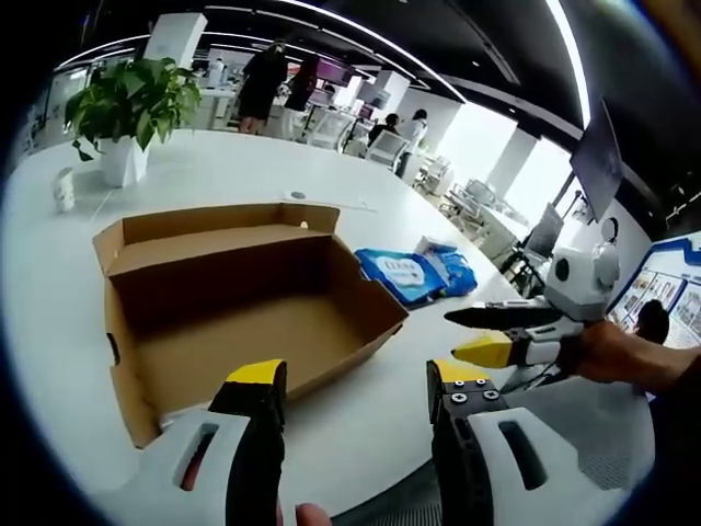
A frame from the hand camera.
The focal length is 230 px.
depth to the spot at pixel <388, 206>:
763 millimeters
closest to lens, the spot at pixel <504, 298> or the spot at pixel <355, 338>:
the spot at pixel <355, 338>
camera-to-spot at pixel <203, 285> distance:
213 millimeters
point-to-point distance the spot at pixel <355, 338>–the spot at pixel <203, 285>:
206 millimeters
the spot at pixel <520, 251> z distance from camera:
783 millimeters
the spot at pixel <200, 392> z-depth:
163 millimeters
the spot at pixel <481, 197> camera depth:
3737 millimeters
